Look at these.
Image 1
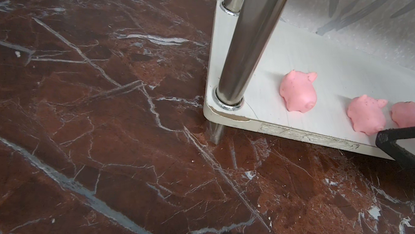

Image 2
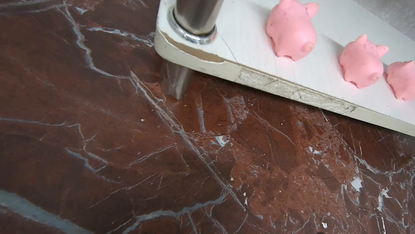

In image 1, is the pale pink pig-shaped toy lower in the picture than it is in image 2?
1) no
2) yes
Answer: 2) yes
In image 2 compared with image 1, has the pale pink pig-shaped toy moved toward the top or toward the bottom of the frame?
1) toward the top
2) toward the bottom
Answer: 1) toward the top
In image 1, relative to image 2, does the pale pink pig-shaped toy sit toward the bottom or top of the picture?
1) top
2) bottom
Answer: 2) bottom
